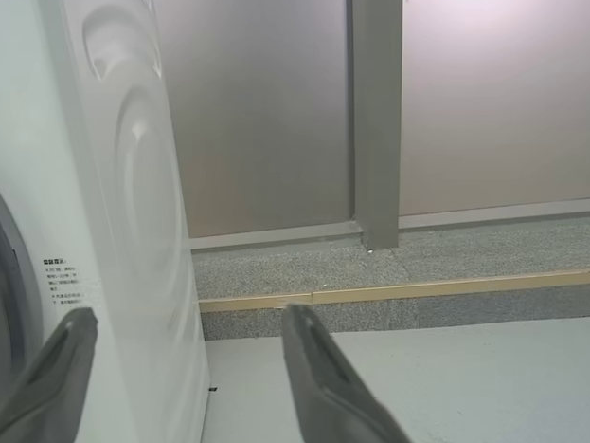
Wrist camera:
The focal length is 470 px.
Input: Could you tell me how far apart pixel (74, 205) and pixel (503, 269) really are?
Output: 108 cm
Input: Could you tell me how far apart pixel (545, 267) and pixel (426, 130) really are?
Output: 44 cm
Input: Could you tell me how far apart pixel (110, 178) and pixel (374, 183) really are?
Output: 94 cm
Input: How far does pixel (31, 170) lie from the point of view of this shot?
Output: 38 cm
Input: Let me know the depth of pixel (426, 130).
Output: 134 cm
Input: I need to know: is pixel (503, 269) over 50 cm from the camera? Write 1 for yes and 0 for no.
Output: 1
